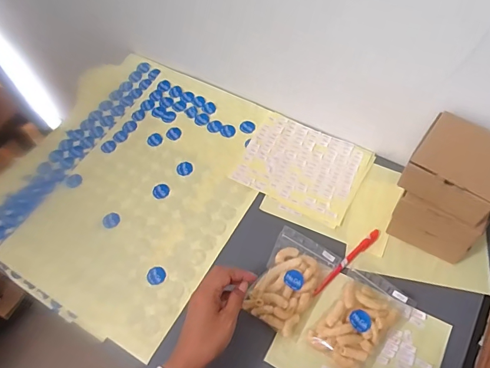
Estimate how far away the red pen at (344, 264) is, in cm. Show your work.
Edges: (314, 293), (379, 230)
Physical size across the line of sight ~ 13.7 cm
Apparent size = sqrt((379 - 314)**2 + (293 - 230)**2) = 91 px
Focal length ~ 390 px
Depth = focal length * physical size / apparent size = 390 * 13.7 / 91 = 58.7 cm
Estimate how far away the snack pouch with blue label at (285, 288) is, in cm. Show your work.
Edges: (313, 240), (267, 324)
Physical size across the line of sight ~ 13.8 cm
Apparent size = sqrt((313 - 267)**2 + (324 - 240)**2) = 96 px
Depth = focal length * physical size / apparent size = 390 * 13.8 / 96 = 56.1 cm
